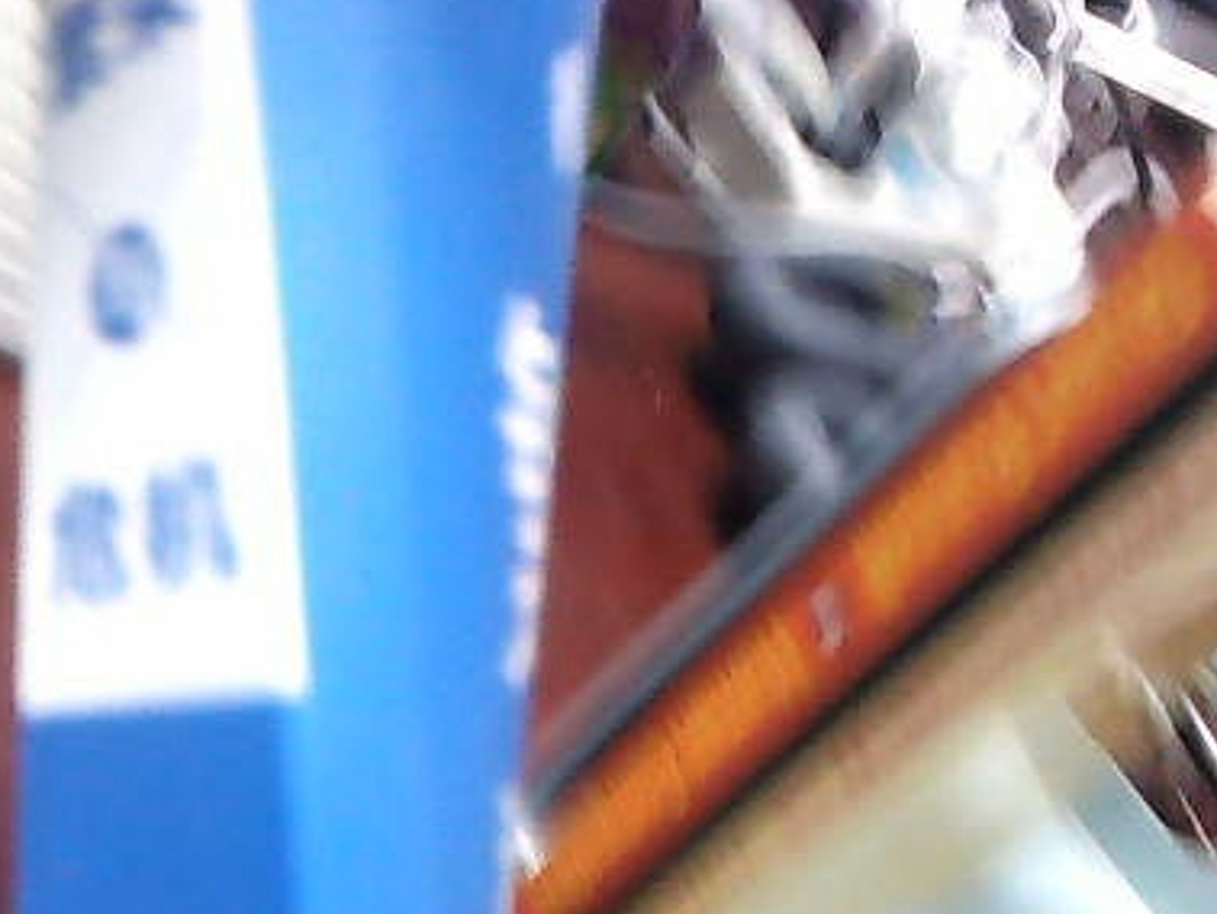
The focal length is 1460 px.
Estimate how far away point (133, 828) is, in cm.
6.8
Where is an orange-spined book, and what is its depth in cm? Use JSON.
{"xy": [1183, 294], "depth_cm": 21.5}
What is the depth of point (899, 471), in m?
0.26
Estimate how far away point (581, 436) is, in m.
0.48
